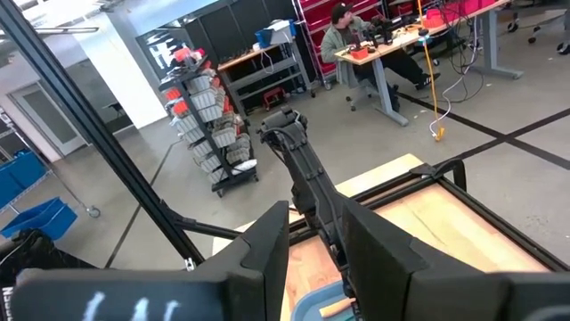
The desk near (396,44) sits 8 ft from the camera.
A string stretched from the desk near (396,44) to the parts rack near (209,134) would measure 6 ft.
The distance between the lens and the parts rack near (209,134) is 9 ft.
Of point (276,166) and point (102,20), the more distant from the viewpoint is point (102,20).
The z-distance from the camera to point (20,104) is 15 ft.
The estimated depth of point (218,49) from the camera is 15 ft.
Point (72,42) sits 16 ft from the camera.
